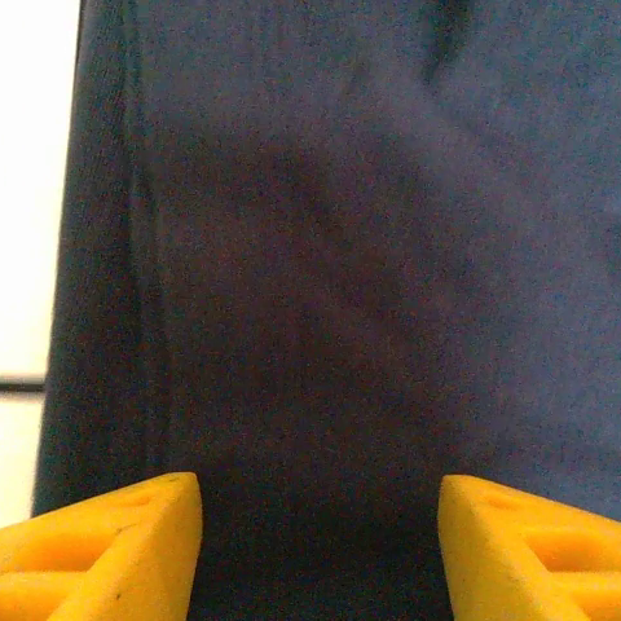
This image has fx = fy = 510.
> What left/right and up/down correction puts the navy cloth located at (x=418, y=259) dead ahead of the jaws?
22 millimetres to the right / 33 millimetres up
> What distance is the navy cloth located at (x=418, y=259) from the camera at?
113 millimetres
